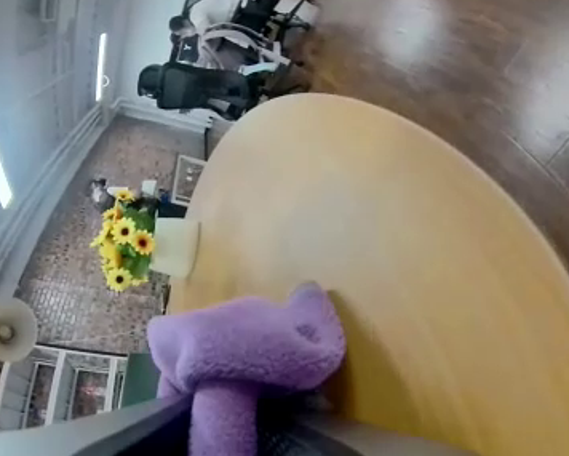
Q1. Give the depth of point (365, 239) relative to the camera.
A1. 4.2 inches

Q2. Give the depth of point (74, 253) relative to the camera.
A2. 88.4 inches

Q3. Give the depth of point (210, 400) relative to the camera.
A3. 2.7 inches

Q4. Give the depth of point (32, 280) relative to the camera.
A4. 69.0 inches

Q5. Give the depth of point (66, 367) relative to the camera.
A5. 47.4 inches

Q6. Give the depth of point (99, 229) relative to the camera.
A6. 104.3 inches

